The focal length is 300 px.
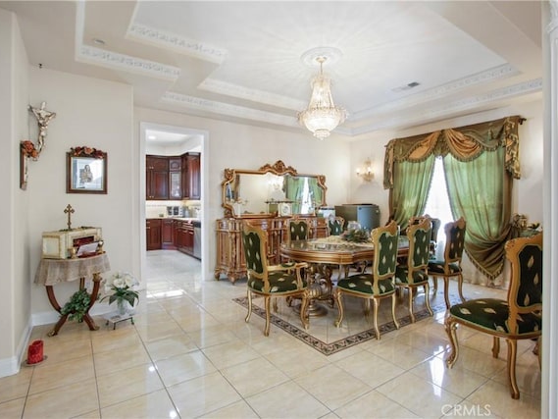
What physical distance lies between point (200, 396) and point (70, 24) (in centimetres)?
307

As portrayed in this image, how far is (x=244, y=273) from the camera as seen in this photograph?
5.02 m

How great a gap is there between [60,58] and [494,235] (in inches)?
241

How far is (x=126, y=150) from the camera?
364 centimetres

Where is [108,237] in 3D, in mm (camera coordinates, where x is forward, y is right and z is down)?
(3541, -2037, 338)

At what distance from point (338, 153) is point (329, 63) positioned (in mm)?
3391

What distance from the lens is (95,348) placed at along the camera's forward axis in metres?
2.66

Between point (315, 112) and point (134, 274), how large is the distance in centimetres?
338

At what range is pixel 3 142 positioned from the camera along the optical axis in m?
2.20

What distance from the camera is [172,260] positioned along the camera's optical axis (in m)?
7.01

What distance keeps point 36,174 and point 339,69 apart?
3742mm

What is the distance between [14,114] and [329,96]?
10.3 feet

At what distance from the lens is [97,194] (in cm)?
347

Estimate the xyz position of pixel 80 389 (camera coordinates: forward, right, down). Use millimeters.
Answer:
(2079, -1392, 1259)

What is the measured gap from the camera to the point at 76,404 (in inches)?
75.5

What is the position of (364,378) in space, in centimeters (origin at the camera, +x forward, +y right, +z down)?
(228, 63, 125)

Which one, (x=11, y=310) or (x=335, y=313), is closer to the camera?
(x=11, y=310)

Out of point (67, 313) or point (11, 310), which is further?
point (67, 313)

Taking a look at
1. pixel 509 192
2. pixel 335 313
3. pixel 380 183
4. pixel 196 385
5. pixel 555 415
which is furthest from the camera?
pixel 380 183

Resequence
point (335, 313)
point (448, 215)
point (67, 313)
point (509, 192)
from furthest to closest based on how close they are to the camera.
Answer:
point (448, 215) > point (509, 192) > point (335, 313) > point (67, 313)

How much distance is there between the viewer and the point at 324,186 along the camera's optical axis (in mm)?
6620

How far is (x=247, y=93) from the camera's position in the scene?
4.68 m

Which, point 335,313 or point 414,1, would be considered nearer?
point 414,1
